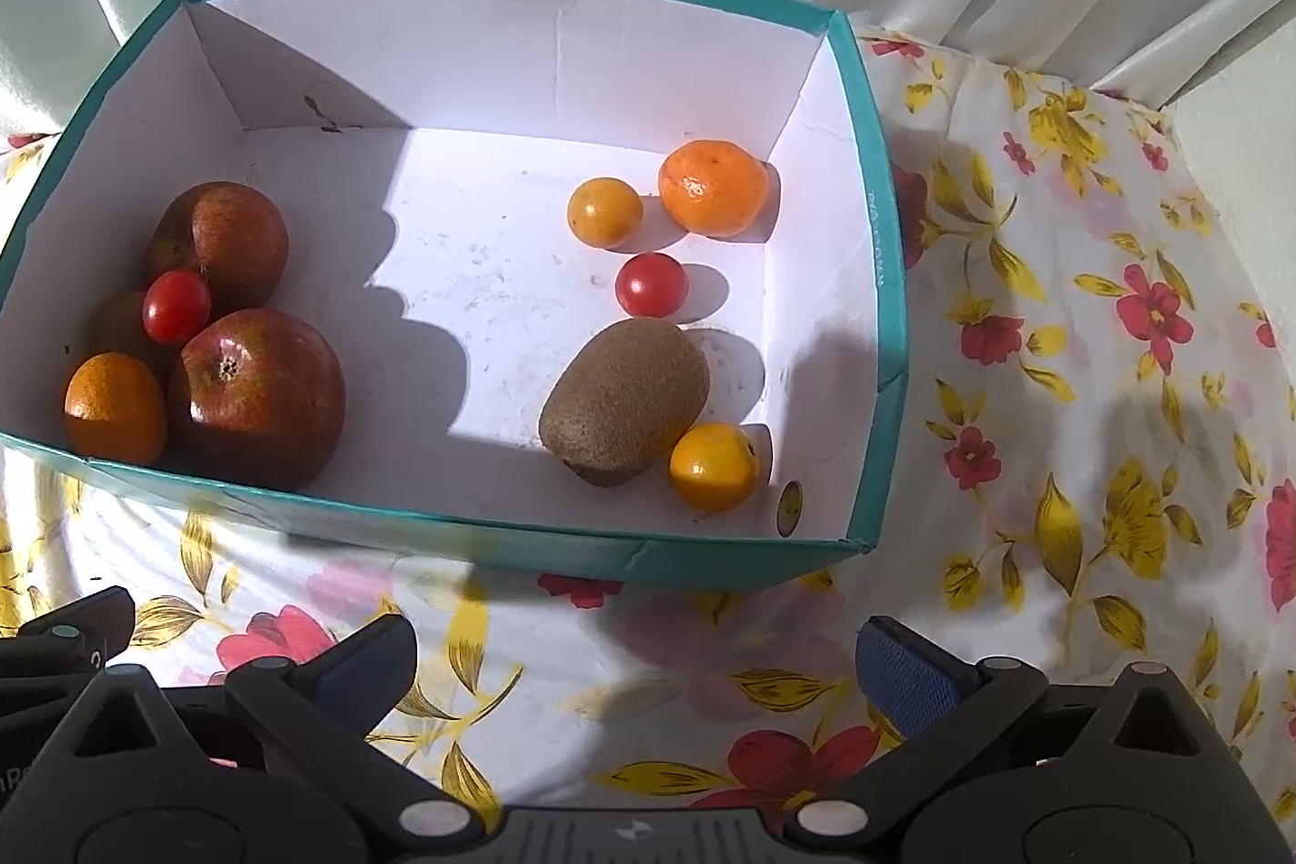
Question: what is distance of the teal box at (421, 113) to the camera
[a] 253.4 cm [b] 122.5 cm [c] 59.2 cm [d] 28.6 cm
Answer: d

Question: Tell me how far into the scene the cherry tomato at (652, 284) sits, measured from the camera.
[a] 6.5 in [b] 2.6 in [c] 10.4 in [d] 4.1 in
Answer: c

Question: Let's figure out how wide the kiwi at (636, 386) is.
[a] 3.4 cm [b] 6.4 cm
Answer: b

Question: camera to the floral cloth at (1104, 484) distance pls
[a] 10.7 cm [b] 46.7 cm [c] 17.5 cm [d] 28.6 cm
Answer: d

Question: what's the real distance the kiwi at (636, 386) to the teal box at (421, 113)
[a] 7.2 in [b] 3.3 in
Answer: a

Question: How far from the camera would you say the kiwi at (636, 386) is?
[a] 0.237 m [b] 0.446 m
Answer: a

